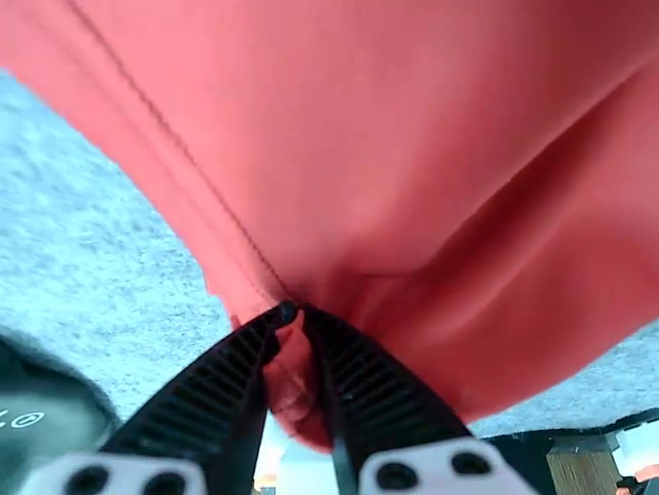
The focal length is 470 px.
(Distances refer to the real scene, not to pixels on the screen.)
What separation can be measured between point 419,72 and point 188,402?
8.0 cm

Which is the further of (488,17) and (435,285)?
(435,285)

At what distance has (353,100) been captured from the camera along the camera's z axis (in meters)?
0.10

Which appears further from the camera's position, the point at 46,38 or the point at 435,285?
the point at 435,285

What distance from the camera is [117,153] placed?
0.354 feet

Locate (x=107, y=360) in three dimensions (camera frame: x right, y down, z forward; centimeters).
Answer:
(-8.8, 4.9, 19.6)

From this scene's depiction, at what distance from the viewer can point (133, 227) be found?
0.14m

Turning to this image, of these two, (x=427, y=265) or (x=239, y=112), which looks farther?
(x=427, y=265)

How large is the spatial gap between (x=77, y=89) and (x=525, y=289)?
0.441 ft

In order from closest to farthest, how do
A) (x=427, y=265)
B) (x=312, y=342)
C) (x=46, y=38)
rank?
(x=46, y=38), (x=312, y=342), (x=427, y=265)

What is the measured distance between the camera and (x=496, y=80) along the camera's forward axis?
0.325ft

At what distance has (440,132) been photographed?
0.352 feet

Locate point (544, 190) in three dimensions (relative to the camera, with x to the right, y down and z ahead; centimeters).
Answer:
(5.9, -1.4, 12.3)

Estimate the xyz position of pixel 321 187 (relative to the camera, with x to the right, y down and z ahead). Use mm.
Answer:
(1, -14, 115)

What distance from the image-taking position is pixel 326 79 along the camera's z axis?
0.314 ft

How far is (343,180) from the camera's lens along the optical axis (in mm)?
114

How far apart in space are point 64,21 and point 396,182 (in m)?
0.08

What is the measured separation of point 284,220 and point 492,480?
0.244 ft

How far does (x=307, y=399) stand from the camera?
4.60 inches

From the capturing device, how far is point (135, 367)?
0.663 feet

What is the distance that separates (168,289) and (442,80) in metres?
0.11

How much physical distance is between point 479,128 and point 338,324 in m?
0.06

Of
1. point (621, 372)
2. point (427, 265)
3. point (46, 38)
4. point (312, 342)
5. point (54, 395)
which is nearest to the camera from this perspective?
point (46, 38)
